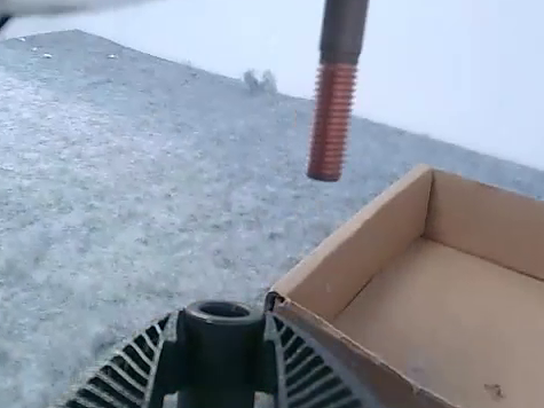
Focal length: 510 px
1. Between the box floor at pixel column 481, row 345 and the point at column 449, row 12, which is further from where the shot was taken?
The point at column 449, row 12 is farther.
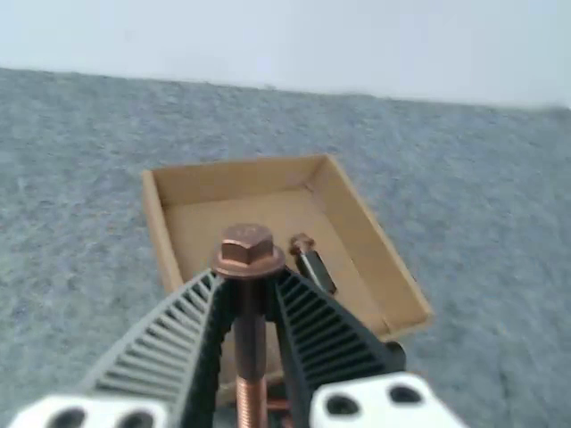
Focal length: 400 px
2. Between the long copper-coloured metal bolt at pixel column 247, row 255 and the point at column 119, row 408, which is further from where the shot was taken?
The long copper-coloured metal bolt at pixel column 247, row 255 is farther.
